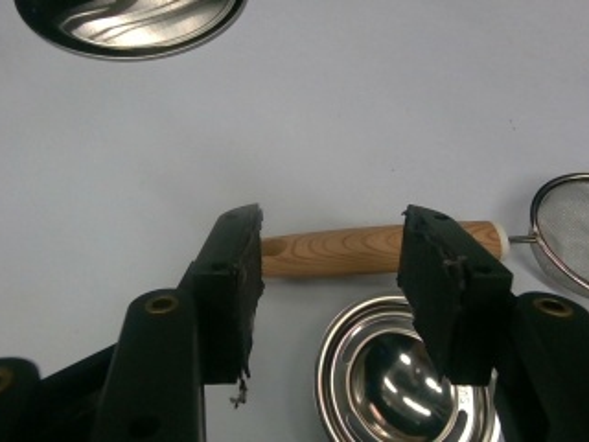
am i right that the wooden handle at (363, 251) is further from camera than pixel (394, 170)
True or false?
false
